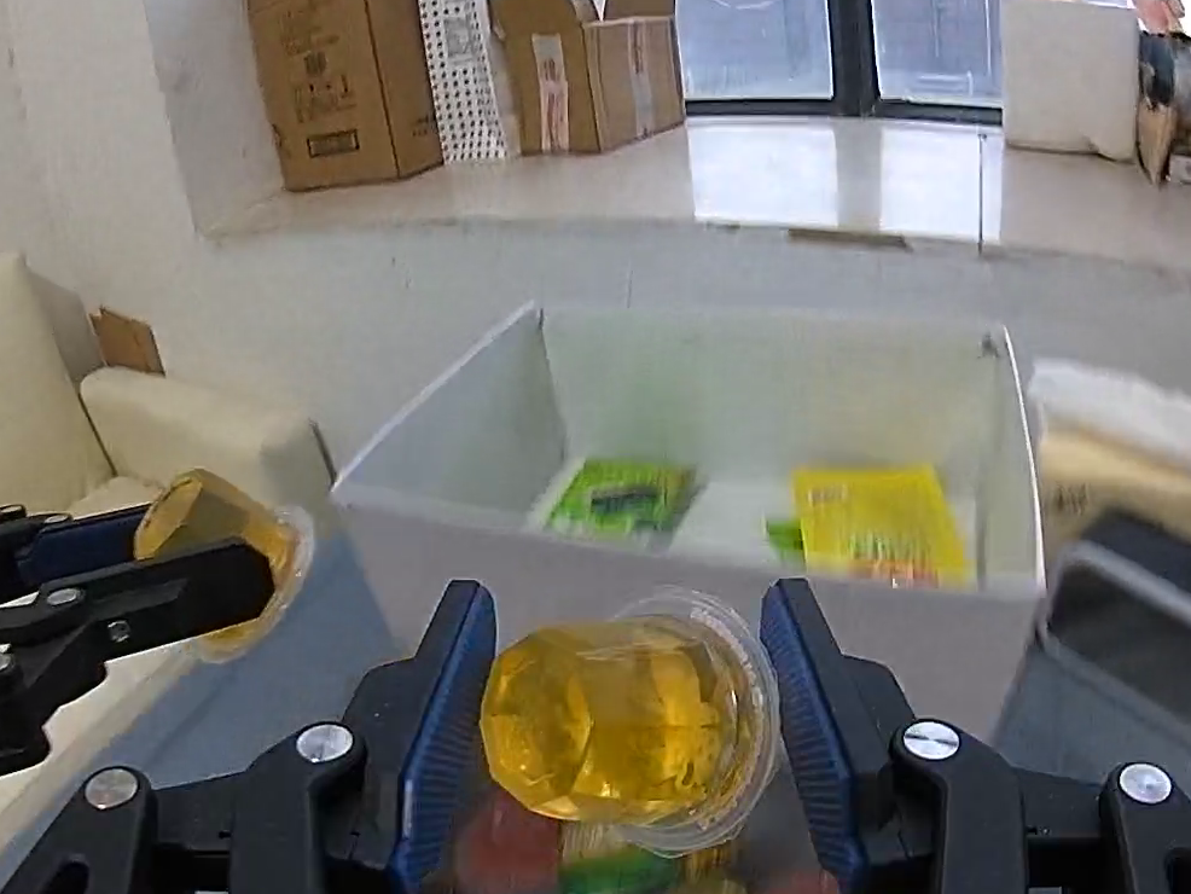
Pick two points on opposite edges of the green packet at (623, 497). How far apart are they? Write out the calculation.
Actual size ≈ 7.7 cm
Endpoints: (562, 492), (687, 503)
Size in the image = √((687 - 562)² + (503 - 492)²) = 125 px
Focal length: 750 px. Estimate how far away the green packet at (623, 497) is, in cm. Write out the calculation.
Depth = focal length × actual size / size in the image = 750 × 7.7 / 125 = 46.2 cm
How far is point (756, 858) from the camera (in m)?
0.249
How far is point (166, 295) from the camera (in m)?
0.951
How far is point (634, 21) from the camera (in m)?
0.839
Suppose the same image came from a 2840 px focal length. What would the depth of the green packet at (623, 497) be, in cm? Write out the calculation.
Depth = focal length × actual size / size in the image = 2840 × 7.7 / 125 = 174.9 cm
